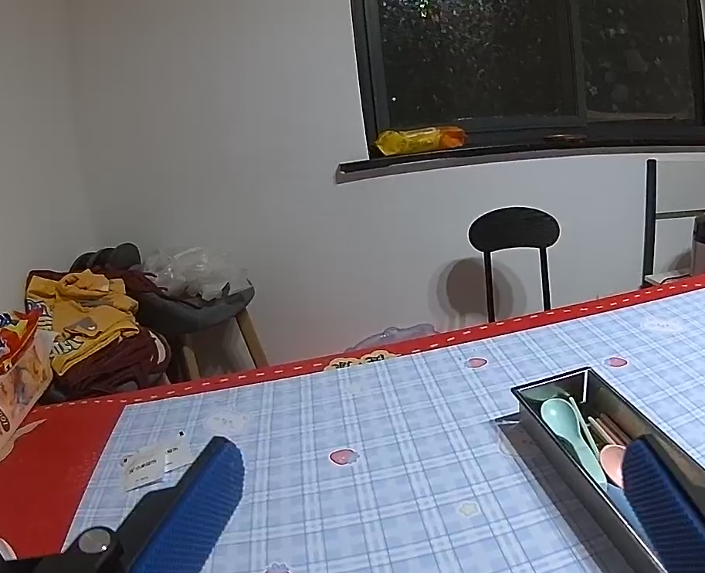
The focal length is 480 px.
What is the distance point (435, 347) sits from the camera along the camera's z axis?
65.3 cm

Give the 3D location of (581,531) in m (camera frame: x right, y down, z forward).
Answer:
(0.177, 0.197, 0.311)

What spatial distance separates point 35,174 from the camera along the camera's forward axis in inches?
37.43

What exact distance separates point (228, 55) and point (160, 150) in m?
0.319

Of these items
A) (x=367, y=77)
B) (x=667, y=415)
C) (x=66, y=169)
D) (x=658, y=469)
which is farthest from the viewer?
(x=367, y=77)

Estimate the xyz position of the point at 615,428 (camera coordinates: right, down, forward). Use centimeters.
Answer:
(25.5, 14.0, 40.0)

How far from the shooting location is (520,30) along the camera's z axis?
132.8cm

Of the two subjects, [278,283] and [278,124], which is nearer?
[278,124]

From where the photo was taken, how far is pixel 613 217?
143.2 cm

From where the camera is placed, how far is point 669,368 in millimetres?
484

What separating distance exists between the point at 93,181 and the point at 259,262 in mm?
569

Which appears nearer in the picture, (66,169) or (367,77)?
(66,169)

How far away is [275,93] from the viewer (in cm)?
122.8

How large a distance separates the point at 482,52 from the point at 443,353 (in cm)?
113.3

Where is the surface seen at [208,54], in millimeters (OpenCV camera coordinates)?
(-422, -638, 1172)

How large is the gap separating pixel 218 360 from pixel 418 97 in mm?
979

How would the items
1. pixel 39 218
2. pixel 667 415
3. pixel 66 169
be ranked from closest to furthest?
pixel 667 415 → pixel 39 218 → pixel 66 169

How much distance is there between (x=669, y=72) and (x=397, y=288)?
1374 millimetres

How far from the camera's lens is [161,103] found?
119.4 centimetres

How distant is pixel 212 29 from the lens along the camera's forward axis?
45.25 inches

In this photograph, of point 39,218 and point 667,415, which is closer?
point 667,415

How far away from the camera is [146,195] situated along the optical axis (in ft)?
4.136

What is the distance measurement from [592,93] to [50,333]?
173.3 centimetres
